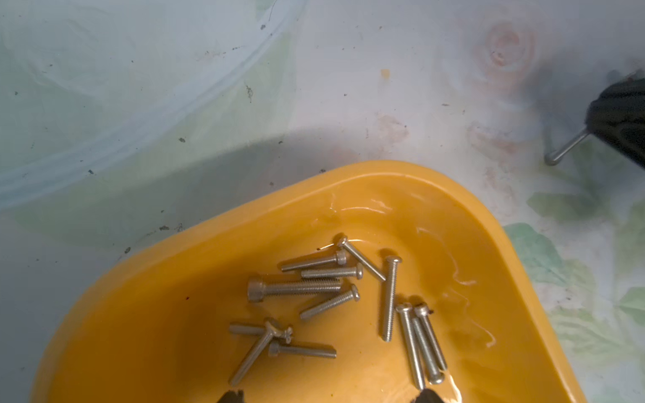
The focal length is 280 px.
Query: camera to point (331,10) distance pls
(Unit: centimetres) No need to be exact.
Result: I'd estimate 19 cm.
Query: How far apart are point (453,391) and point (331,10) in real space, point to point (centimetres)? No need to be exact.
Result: approx 22 cm
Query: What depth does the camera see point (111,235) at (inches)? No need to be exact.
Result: 6 in, roughly.
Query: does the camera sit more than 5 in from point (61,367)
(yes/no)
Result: no
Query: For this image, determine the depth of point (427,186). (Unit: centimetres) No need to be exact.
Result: It's 10 cm away.
